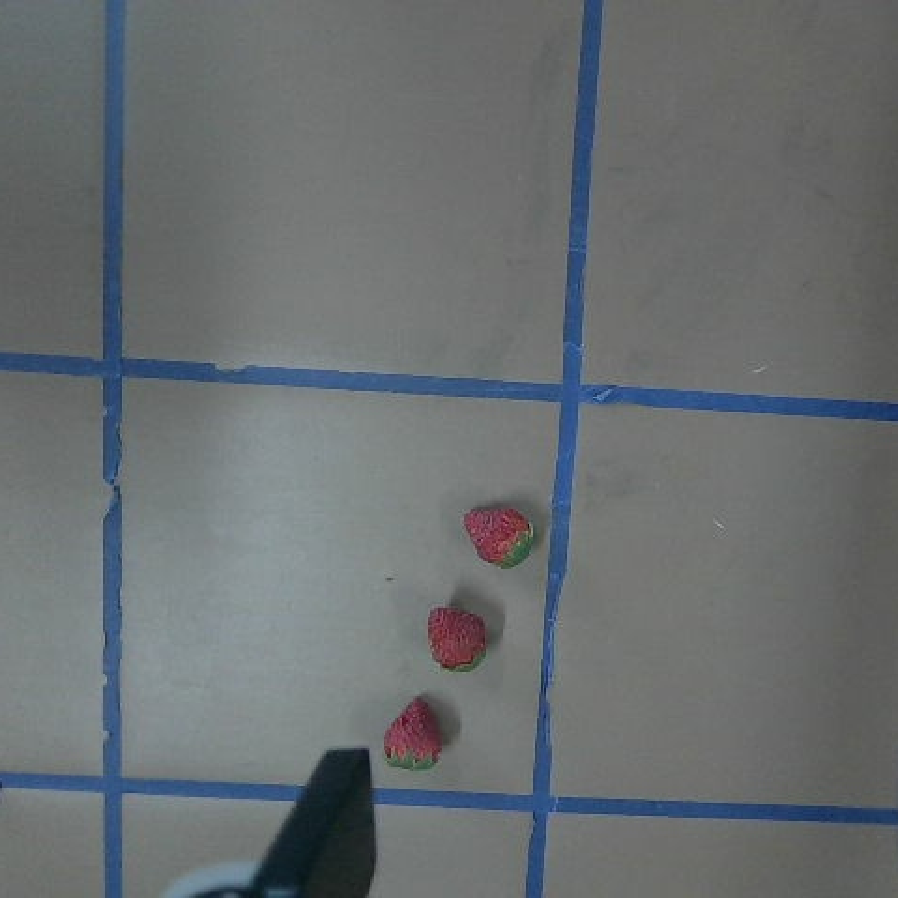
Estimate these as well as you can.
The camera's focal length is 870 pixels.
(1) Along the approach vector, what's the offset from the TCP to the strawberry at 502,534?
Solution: 292 millimetres.
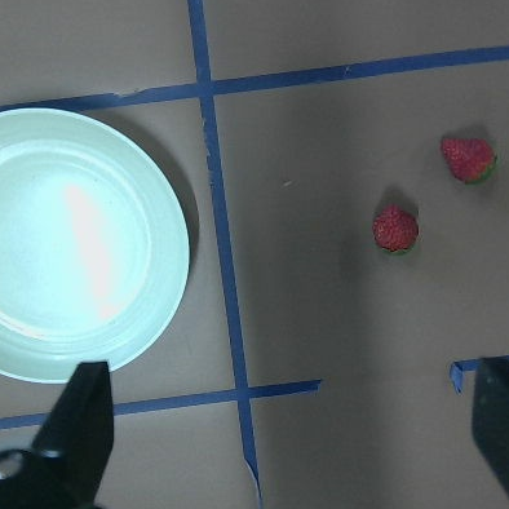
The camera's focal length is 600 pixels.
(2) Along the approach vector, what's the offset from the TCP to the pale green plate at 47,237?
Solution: 274 millimetres.
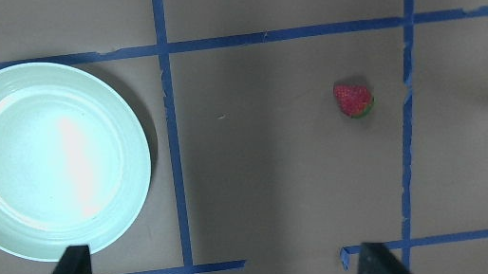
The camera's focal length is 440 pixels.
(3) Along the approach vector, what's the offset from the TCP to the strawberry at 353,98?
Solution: 274 millimetres.
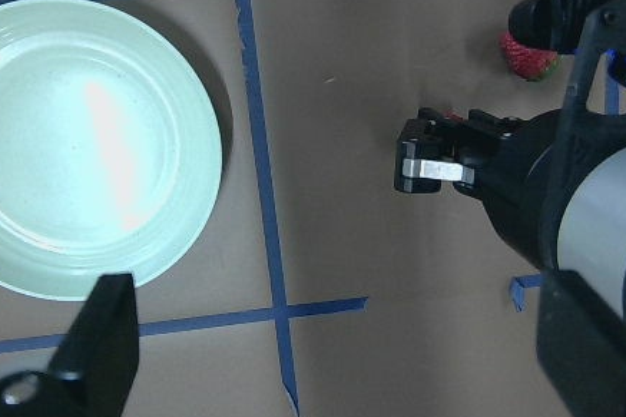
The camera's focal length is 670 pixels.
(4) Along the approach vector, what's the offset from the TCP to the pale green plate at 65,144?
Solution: 274 millimetres.
